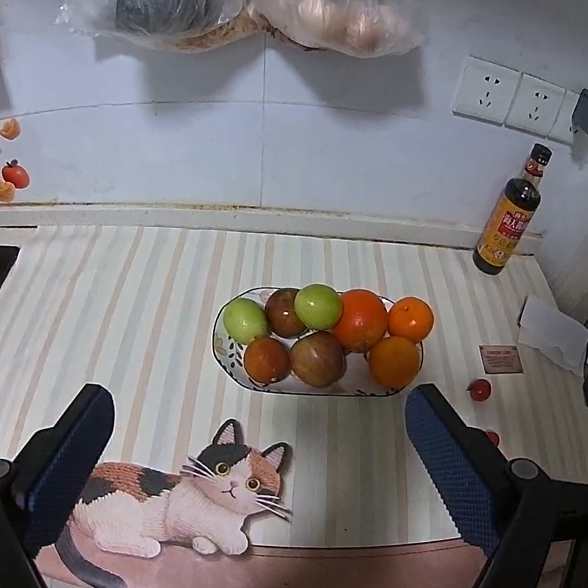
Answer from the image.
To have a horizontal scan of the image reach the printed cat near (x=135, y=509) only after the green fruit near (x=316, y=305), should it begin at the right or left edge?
right

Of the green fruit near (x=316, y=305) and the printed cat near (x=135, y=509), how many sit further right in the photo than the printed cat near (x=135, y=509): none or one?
one

